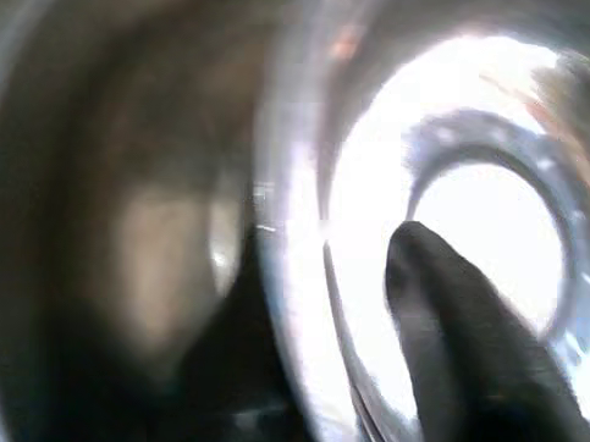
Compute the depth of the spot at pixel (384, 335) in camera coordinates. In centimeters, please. 8.9 cm
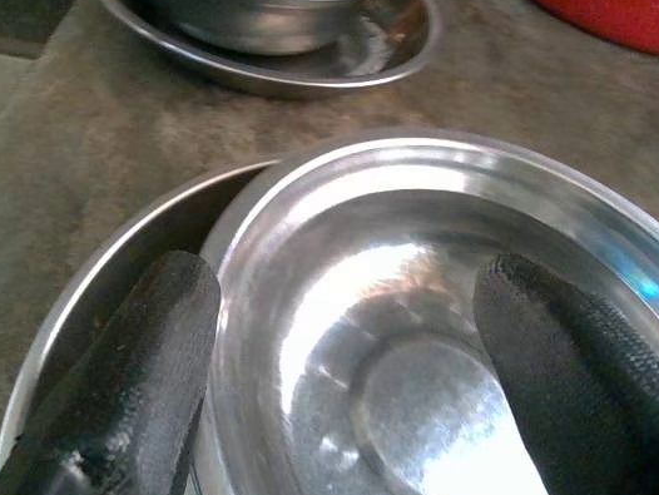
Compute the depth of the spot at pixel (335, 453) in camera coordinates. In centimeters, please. 14.1 cm
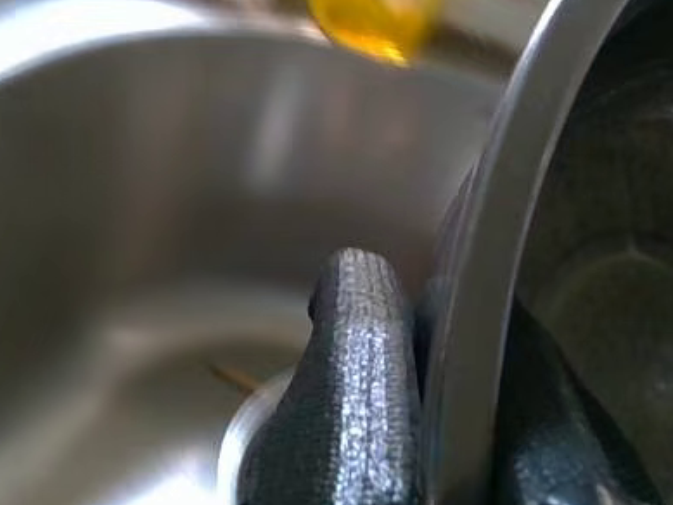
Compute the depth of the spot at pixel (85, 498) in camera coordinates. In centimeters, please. 36.1 cm
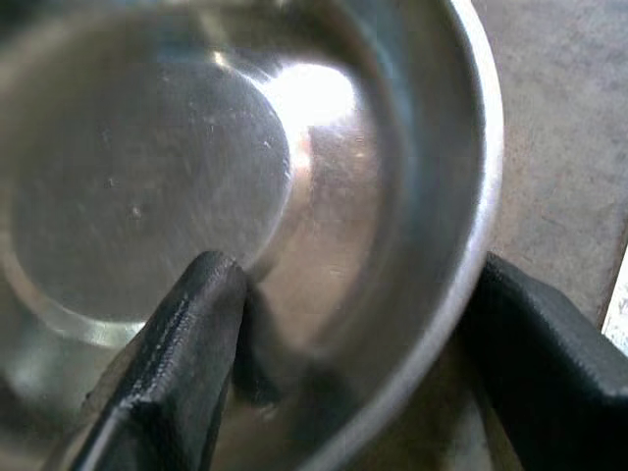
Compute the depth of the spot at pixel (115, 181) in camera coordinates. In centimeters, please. 12.8 cm
